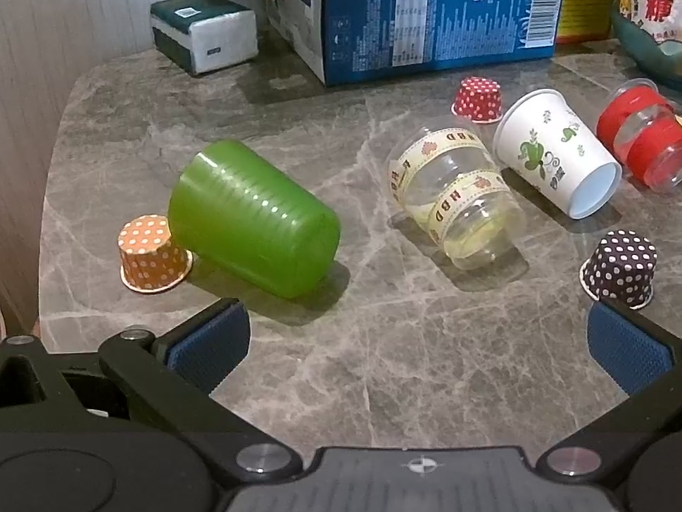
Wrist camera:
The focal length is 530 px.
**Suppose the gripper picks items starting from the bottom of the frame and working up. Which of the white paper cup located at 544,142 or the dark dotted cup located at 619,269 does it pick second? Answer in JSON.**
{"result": "the white paper cup"}

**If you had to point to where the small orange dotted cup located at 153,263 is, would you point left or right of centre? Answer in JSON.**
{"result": "left"}

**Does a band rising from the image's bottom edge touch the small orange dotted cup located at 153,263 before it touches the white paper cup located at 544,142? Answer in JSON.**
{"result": "yes"}

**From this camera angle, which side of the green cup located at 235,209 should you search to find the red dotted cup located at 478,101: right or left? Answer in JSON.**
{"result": "right"}

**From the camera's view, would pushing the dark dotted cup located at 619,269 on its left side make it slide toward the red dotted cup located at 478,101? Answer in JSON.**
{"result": "no"}

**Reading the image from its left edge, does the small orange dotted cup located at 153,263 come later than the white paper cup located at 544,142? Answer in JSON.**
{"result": "no"}

